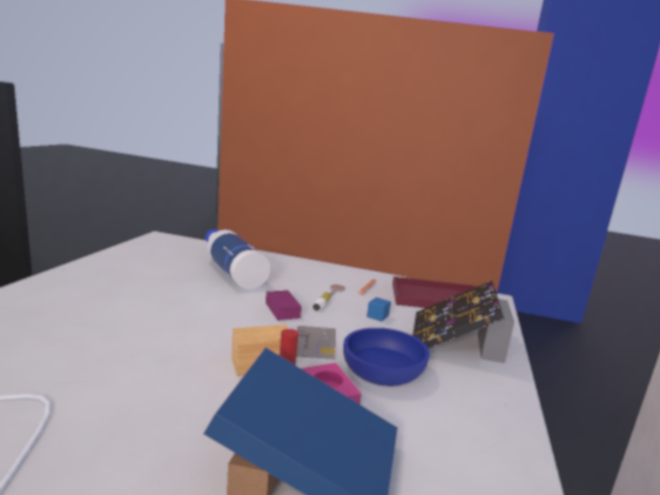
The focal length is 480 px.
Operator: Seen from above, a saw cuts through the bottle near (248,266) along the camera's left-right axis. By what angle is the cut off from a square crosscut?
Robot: 32°
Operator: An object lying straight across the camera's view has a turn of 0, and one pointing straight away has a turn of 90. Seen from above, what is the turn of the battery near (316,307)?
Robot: 71°
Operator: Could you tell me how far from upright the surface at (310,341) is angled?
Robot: 90°
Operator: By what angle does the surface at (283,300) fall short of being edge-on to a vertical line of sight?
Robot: 90°
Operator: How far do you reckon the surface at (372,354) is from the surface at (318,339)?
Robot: 8 cm
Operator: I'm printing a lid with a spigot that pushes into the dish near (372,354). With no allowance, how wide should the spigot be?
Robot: 10 cm
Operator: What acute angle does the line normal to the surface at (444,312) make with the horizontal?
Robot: 56°
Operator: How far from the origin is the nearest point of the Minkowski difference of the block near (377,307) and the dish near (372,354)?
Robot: 8 cm
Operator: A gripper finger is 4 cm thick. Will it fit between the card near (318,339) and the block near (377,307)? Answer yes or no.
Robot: yes
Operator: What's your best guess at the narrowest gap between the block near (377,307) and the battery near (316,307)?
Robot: 7 cm
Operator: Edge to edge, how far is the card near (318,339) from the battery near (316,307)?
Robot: 5 cm
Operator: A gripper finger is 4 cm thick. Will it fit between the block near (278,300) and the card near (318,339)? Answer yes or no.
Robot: no
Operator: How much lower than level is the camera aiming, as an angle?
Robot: 17°
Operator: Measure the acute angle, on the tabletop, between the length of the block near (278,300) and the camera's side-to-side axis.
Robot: 67°
